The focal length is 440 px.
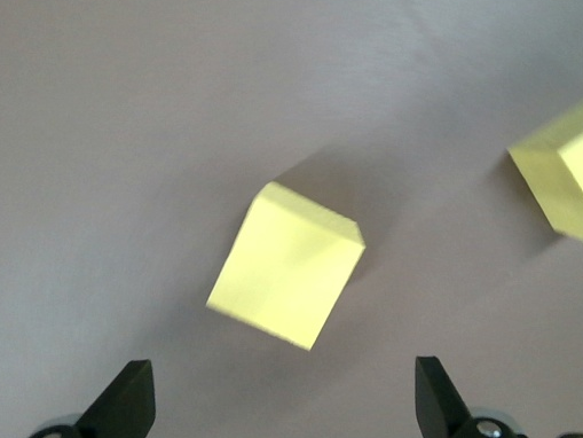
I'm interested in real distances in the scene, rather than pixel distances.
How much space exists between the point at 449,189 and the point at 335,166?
72 mm

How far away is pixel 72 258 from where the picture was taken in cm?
29.4

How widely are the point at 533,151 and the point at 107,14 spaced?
25.6cm

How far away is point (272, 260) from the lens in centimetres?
22.3

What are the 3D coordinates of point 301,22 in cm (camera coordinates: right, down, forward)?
(0.6, -11.5, 25.6)

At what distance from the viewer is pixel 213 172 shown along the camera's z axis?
0.28 meters

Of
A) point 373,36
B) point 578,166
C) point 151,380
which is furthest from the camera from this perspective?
point 373,36

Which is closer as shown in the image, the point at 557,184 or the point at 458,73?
the point at 557,184

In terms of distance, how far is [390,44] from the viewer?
0.25 m

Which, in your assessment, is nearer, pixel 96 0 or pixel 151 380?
pixel 151 380

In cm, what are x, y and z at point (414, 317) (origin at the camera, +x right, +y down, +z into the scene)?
(8.0, 6.4, 28.7)

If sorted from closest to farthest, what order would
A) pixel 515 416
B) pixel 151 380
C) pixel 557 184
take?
pixel 151 380
pixel 557 184
pixel 515 416

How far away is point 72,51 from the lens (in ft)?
0.88

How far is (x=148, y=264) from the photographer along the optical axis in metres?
0.29

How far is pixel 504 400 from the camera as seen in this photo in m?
0.29

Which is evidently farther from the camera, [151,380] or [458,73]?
[458,73]

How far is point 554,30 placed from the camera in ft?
0.81

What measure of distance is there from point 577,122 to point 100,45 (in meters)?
0.28

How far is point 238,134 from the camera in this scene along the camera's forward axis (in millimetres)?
271

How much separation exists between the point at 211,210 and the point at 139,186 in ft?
0.16

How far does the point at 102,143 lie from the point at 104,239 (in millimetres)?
61

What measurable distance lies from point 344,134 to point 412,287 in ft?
0.35

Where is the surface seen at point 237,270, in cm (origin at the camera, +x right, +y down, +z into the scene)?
(-2.7, 2.5, 22.6)
